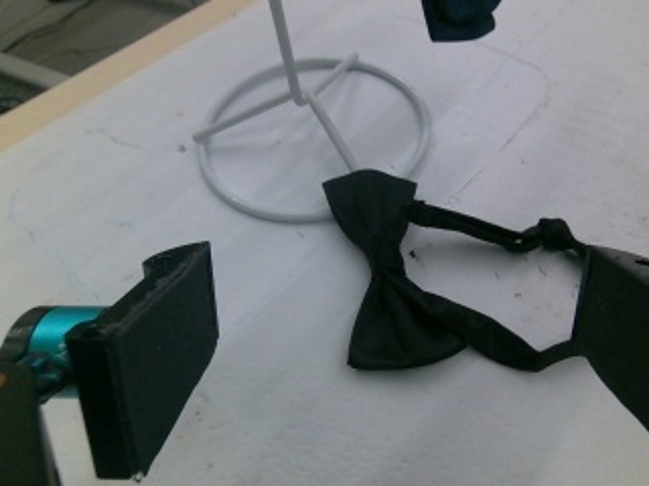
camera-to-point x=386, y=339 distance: 0.18 m
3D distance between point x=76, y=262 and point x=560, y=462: 0.24 m
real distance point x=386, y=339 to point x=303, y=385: 0.04 m
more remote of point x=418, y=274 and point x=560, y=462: point x=418, y=274
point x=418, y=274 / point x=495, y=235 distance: 0.04 m
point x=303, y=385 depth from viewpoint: 0.18 m
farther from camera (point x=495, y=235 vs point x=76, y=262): point x=76, y=262
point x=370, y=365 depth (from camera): 0.18 m
